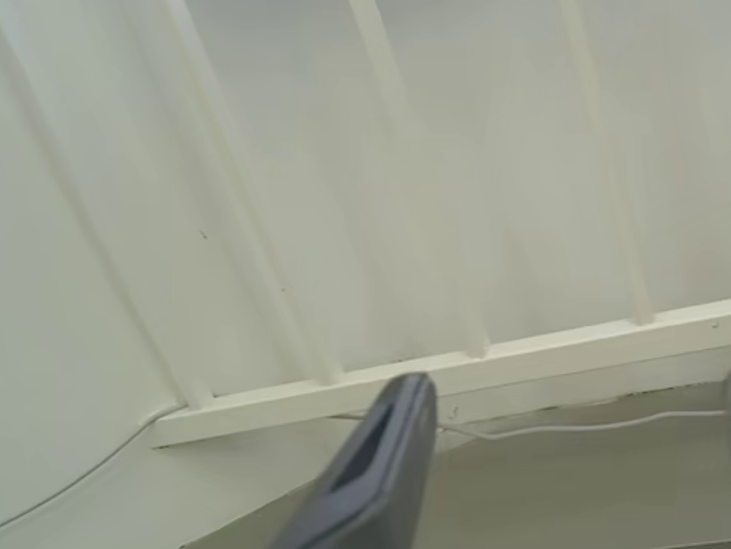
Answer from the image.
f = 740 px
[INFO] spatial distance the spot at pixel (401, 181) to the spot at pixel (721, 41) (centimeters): 45.3
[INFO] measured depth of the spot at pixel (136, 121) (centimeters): 98.3
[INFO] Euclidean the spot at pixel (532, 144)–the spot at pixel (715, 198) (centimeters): 25.0
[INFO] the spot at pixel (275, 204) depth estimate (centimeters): 110.1
